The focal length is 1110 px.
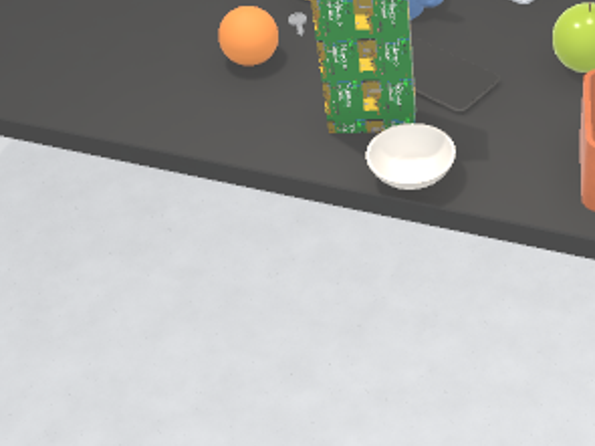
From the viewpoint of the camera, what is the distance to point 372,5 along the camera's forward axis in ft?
3.432

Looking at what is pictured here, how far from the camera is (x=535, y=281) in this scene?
5.821 ft

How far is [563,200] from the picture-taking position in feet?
3.467

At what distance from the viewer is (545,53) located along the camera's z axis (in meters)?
1.221

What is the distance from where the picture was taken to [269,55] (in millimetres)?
1246

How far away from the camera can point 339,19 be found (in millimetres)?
1061

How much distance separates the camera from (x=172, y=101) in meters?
1.237
